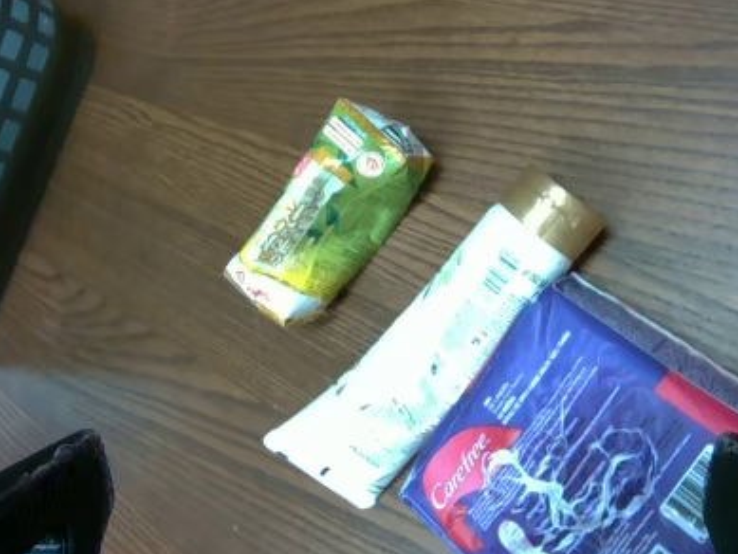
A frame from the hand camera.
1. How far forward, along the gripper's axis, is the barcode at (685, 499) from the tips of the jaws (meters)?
0.098
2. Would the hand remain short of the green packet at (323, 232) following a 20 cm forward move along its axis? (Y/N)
Y
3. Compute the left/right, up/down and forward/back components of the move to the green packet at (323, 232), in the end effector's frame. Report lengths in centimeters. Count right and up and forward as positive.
(-4.8, -7.3, 25.4)
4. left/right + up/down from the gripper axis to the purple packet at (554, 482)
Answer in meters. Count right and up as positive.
(0.061, -0.125)
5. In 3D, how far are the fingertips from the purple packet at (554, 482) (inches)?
7.1
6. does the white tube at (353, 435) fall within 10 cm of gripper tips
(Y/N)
N
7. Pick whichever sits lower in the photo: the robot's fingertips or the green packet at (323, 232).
the robot's fingertips
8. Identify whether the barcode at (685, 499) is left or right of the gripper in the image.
right
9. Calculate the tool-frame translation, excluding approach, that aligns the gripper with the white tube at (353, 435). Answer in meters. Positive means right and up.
(-0.027, -0.154)
